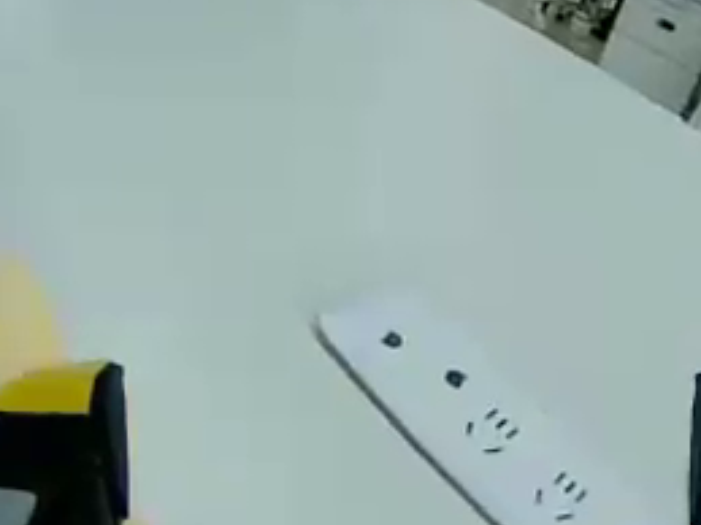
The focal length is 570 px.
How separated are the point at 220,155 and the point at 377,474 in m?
0.217

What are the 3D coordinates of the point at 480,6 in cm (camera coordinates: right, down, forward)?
(20.1, -39.3, 80.4)

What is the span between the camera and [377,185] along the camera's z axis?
14.20 inches

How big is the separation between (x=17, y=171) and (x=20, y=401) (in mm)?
249

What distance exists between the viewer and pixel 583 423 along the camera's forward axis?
0.814 ft

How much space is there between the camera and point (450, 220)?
349 millimetres

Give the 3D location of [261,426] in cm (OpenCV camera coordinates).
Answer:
(-3.5, 6.6, 21.8)

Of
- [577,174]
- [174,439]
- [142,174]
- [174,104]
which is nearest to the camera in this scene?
[174,439]

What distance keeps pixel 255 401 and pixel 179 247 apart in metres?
0.094

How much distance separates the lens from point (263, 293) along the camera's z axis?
0.270 m

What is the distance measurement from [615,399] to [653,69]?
77.79 inches

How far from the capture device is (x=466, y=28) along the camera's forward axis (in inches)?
26.85

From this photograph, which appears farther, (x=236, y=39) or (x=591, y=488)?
(x=236, y=39)

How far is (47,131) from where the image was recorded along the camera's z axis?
1.033 ft

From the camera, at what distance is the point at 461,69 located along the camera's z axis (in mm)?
560

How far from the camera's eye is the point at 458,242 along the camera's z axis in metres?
0.336

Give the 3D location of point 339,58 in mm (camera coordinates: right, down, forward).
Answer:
(-12, -188, 504)

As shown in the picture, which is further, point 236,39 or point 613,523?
point 236,39

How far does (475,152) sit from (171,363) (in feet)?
0.956

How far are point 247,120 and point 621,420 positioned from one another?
0.982 ft

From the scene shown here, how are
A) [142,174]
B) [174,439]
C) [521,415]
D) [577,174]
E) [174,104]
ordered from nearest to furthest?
1. [174,439]
2. [521,415]
3. [142,174]
4. [174,104]
5. [577,174]

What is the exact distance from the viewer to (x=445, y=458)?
0.220 m

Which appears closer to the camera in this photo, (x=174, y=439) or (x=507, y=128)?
(x=174, y=439)
